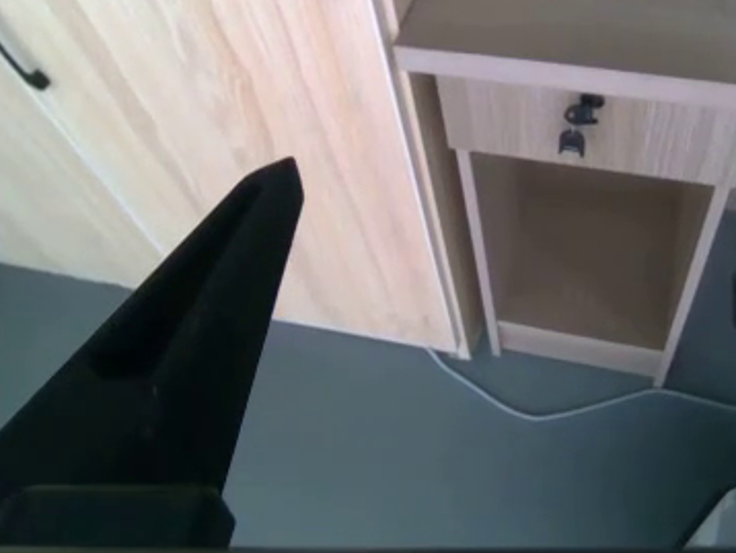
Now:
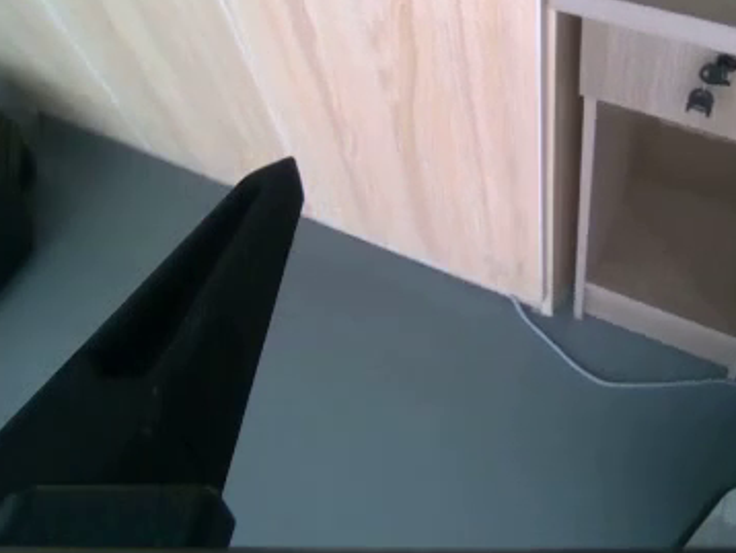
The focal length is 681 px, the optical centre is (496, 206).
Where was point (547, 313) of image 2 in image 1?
[465, 357]
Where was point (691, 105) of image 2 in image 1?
[564, 147]
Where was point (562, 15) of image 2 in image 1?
[414, 75]
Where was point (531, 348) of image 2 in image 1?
[455, 396]
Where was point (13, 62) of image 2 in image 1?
out of view
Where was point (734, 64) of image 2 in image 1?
[599, 102]
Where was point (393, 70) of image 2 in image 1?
[248, 150]
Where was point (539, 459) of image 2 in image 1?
[481, 513]
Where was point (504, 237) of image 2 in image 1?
[404, 295]
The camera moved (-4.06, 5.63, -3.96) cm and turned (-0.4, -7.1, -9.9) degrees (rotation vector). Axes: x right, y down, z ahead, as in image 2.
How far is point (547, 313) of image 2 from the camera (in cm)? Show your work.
Same point in image 1: (465, 357)
Lens distortion: small
With the camera's turn undone = (465, 357) rotated by (0.4, 7.1, 9.9) degrees = (524, 352)
Parallax in y = 352 - 313 = 39 px
Pixels from centre = 352 - 206 = 146 px
Depth = (focal length * move down - pixels from centre * move ahead) / parallax = (681 * 5.63 - 146 * (-3.96)) / 39 = (3834.03 - (-578.16)) / 39 = 4412.19 / 39 = 113.1 cm
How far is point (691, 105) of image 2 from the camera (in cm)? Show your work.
Same point in image 1: (564, 147)
Lens distortion: small
With the camera's turn undone = (564, 147) rotated by (0.4, 7.1, 9.9) degrees = (660, 161)
Parallax in y = 161 - 105 = 56 px
Pixels from centre = 161 - 206 = -45 px
Depth = (focal length * move down - pixels from centre * move ahead) / parallax = (681 * 5.63 - (-45) * (-3.96)) / 56 = (3834.03 - 178.2) / 56 = 3655.83 / 56 = 65.3 cm
